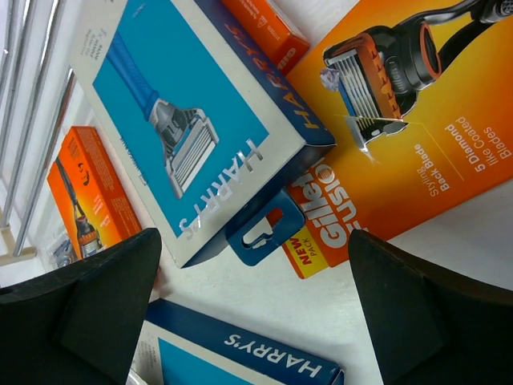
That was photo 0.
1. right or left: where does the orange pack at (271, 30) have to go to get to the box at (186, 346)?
Left.
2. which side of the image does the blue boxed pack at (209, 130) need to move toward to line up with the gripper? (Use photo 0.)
Right.
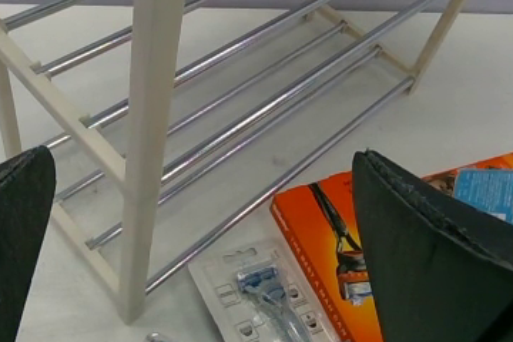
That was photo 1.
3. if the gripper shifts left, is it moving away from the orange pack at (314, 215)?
Yes.
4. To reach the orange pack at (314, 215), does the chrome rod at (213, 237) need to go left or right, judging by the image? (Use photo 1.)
Right.
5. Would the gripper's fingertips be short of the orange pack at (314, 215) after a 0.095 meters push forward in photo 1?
Yes.
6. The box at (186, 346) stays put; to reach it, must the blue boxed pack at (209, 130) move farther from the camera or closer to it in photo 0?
Farther.
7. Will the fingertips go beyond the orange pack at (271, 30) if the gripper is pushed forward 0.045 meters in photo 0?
No.
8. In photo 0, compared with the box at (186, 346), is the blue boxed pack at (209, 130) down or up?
Up.
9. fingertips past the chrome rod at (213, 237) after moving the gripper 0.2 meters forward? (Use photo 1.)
Yes.
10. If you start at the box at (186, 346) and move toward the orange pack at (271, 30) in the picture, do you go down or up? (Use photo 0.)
Up.
